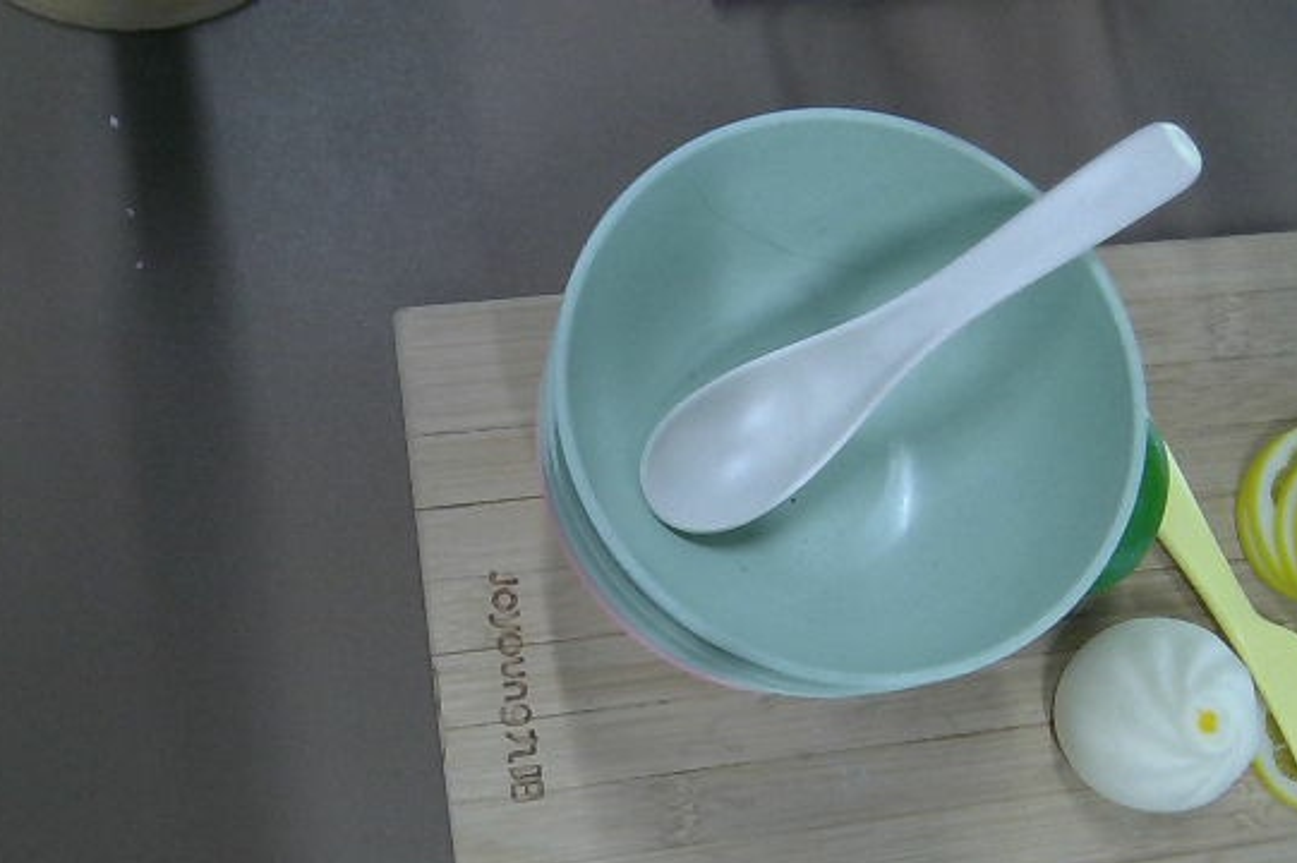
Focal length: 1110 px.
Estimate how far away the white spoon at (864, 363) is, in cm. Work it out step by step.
True span: about 14.8 cm
Endpoints: (652, 505), (1193, 144)
Span in the image = sqrt((1193 - 652)^2 + (505 - 144)^2) = 650 px
Depth = focal length * true span / span in the image = 1110 * 14.8 / 650 = 25.3 cm
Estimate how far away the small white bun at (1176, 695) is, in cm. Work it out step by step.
True span: about 5.9 cm
Endpoints: (1087, 785), (1226, 646)
Span in the image = sqrt((1226 - 1087)^2 + (785 - 646)^2) = 197 px
Depth = focal length * true span / span in the image = 1110 * 5.9 / 197 = 33.2 cm
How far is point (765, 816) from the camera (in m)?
0.34
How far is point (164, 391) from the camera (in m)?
0.34
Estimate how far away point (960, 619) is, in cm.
26.1
